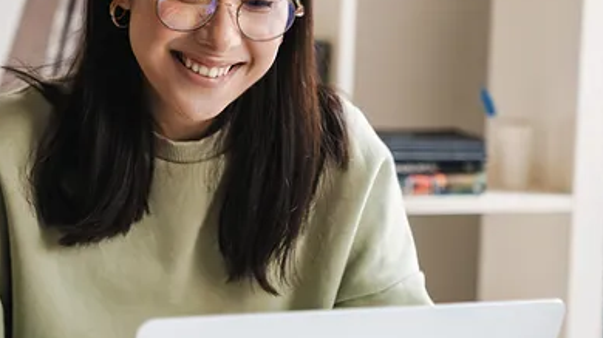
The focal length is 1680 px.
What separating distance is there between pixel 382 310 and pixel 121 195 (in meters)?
0.56

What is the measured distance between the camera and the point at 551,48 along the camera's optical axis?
2.87 metres

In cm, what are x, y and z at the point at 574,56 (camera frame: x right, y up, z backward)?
(45, 18, -279)

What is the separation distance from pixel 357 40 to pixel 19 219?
1.57 metres

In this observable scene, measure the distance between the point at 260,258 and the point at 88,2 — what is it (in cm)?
32

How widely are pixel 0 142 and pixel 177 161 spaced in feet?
0.59

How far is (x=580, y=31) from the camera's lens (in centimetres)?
277

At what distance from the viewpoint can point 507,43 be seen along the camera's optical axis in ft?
9.90

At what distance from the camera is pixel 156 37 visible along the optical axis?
63.4 inches

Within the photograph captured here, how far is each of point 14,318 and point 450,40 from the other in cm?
165

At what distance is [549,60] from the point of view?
113 inches

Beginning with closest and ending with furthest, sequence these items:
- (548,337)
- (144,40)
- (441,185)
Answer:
1. (548,337)
2. (144,40)
3. (441,185)

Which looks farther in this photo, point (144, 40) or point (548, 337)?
point (144, 40)

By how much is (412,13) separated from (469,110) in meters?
0.21

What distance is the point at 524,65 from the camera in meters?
2.97

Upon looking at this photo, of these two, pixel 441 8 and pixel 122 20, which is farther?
pixel 441 8

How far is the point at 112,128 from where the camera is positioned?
5.49 ft

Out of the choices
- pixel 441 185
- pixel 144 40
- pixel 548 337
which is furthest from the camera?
pixel 441 185

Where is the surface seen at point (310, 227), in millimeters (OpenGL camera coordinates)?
(9, -61, -1745)

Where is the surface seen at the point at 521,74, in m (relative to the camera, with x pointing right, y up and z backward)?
(0.39, 0.16, -2.97)

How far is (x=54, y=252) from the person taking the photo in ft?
5.33

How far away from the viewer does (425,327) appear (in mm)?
1150

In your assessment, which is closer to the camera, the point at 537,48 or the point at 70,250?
the point at 70,250
